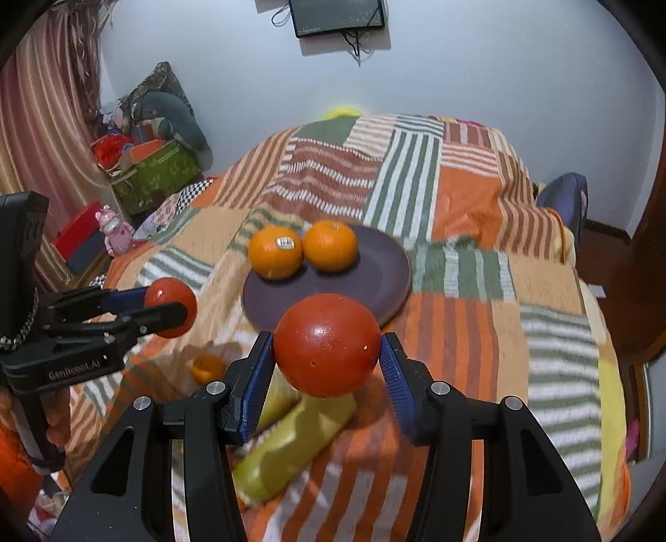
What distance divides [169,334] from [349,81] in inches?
48.89

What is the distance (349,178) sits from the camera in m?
0.421

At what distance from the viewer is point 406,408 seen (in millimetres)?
71

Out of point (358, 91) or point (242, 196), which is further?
point (358, 91)

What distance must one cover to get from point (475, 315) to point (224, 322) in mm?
269

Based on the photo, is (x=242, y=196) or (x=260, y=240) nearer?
(x=260, y=240)

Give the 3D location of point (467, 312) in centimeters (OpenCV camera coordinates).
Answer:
(14.0, 3.5, 22.4)

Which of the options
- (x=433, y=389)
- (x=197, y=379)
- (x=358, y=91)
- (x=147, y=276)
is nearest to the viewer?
(x=433, y=389)

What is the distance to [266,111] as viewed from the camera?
1.128m

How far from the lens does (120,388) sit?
0.197 metres

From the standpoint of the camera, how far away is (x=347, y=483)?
137mm

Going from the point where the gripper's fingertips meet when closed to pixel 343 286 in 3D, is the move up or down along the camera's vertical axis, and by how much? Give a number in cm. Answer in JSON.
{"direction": "up", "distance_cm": 2.6}

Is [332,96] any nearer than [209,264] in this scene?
No

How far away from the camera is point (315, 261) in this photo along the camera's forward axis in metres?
0.284

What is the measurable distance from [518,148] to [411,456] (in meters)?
1.413

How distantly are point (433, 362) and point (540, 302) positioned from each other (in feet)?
0.504

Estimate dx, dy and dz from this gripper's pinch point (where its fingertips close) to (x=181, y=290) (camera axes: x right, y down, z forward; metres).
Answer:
(-0.103, -0.027, 0.033)

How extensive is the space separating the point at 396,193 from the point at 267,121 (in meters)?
1.136

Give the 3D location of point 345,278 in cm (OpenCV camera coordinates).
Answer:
(2.3, 0.2, 28.8)

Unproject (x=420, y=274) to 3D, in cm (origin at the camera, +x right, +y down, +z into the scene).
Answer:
(10.2, -0.2, 26.4)

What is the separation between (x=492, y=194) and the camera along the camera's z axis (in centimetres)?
31.4

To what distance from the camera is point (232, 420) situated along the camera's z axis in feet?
0.212

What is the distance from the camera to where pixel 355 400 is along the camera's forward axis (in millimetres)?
187

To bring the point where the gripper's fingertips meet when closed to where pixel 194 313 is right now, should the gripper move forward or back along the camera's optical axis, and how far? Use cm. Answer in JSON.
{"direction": "forward", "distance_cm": 3.9}

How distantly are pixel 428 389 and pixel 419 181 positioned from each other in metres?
0.376

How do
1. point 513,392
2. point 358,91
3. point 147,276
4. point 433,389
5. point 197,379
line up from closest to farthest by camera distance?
point 433,389, point 513,392, point 197,379, point 147,276, point 358,91

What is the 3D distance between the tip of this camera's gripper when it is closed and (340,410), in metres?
0.066
